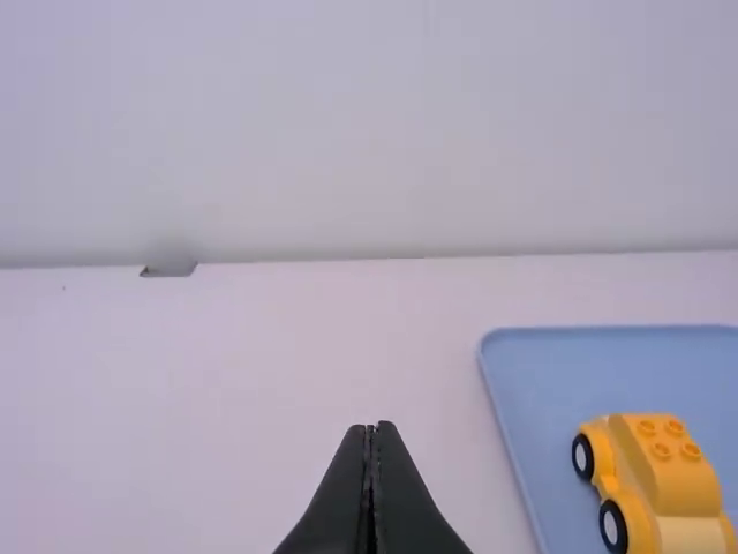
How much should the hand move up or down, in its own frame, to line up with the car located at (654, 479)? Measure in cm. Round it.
13 down
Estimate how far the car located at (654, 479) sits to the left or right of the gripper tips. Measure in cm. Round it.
15 to the right
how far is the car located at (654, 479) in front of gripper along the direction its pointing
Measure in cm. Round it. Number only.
10
